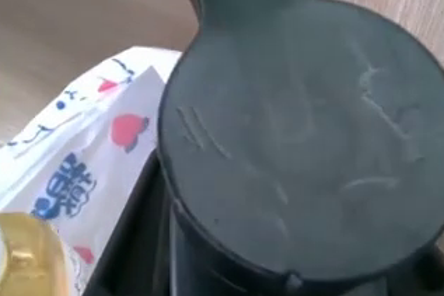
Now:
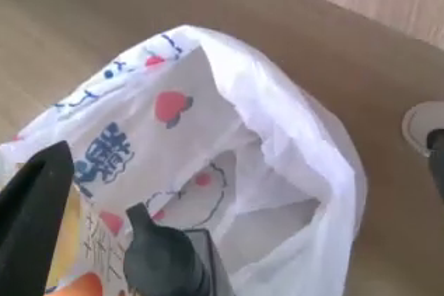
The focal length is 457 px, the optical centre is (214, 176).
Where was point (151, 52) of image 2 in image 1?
[103, 78]
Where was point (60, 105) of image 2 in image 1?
[14, 143]
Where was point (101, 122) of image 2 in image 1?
[59, 155]
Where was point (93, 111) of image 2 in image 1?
[49, 145]
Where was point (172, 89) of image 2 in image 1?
[127, 112]
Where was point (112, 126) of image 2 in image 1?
[71, 158]
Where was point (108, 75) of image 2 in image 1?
[60, 105]
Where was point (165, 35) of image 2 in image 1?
[116, 59]
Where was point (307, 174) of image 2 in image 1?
hidden
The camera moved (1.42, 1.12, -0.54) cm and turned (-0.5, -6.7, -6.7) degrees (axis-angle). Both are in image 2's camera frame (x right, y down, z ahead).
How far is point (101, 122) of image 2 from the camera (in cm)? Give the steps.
Same point in image 1: (59, 155)
Lens distortion: small
Without the rotation = (59, 155) rotated by (0.5, 6.7, 6.7) degrees = (120, 137)
Shift in x = 120 − 101 = 19 px
Pixels from centre = 120 − 214 = -94 px
Depth = (focal length × move right − pixels from centre × move ahead) / shift = (457 × 1.42 − (-94) × (-0.54)) / 19 = (648.94 − 50.76) / 19 = 598.18 / 19 = 31.5 cm
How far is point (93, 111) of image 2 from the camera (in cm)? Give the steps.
Same point in image 1: (49, 145)
Lens distortion: small
Without the rotation = (49, 145) rotated by (0.5, 6.7, 6.7) degrees = (112, 127)
Shift in x = 112 − 93 = 19 px
Pixels from centre = 112 − 214 = -102 px
Depth = (focal length × move right − pixels from centre × move ahead) / shift = (457 × 1.42 − (-102) × (-0.54)) / 19 = (648.94 − 55.08) / 19 = 593.86 / 19 = 31.3 cm
